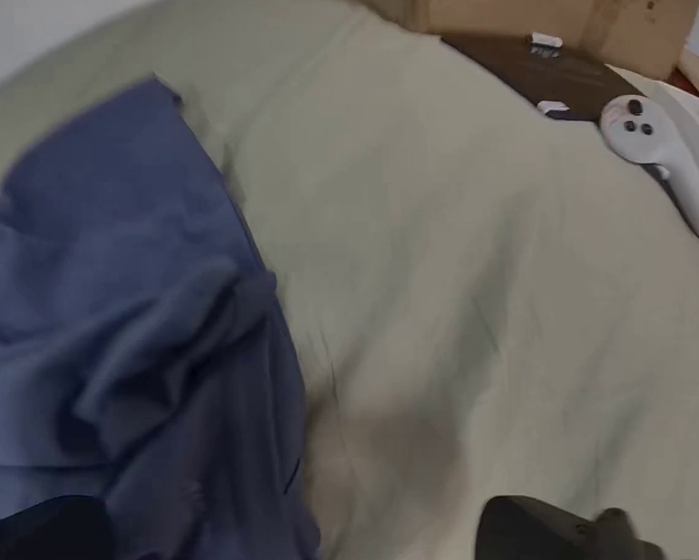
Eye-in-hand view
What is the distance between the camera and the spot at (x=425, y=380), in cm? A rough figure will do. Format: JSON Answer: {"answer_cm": 12}
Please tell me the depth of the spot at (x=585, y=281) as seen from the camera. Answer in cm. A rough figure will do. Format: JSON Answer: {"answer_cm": 15}
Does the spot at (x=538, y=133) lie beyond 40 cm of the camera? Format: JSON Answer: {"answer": false}
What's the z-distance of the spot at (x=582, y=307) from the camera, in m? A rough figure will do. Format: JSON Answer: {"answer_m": 0.14}
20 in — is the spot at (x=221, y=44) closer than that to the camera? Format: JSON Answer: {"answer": true}
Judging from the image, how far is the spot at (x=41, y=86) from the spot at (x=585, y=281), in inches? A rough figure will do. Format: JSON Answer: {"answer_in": 22}
